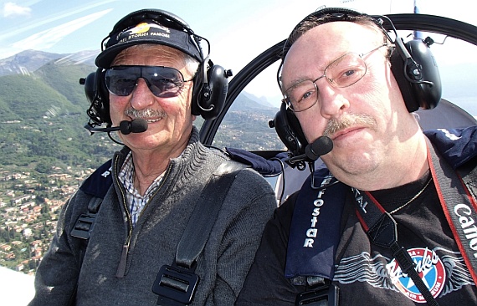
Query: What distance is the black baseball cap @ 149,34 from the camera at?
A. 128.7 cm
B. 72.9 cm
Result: B
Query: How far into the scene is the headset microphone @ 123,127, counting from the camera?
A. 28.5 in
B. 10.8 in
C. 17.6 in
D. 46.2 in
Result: A
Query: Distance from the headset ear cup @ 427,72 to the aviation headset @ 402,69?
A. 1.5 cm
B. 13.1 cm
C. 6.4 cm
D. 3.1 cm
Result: D
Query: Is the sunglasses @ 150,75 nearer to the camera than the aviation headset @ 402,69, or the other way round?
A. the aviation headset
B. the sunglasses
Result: A
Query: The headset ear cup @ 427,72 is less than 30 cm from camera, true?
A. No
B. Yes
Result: A
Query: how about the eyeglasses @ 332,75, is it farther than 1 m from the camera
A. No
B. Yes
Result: A
